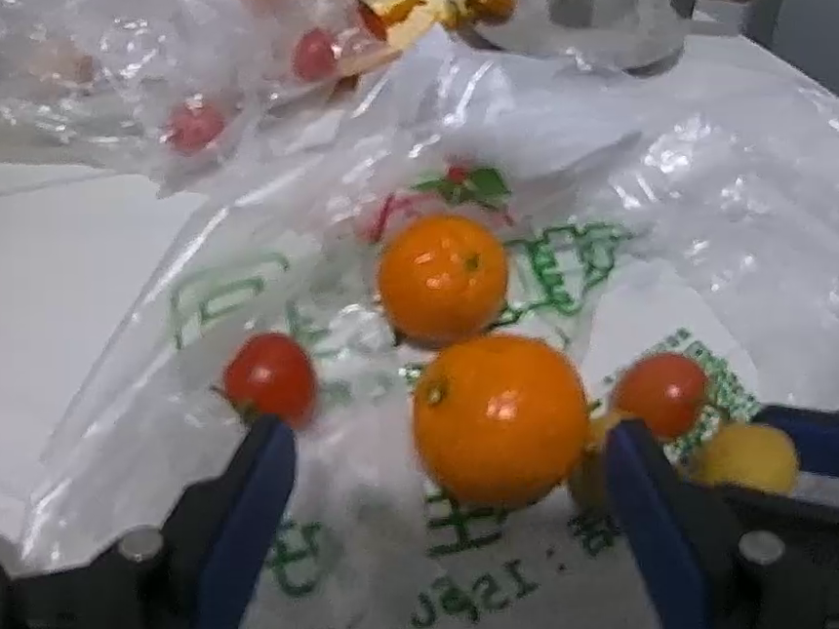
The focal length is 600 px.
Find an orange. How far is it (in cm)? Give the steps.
Location: (499, 412)
Edges: (413, 420), (587, 420)
Apparent span = 587 - 413 = 174 px
True span: about 4.2 cm
Distance from the camera = focal length * true span / apparent span = 600 * 4.2 / 174 = 14.5 cm
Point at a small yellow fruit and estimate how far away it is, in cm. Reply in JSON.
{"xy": [749, 455], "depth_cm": 12.8}
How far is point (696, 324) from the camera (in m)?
0.201
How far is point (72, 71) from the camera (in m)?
0.242
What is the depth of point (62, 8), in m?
0.211
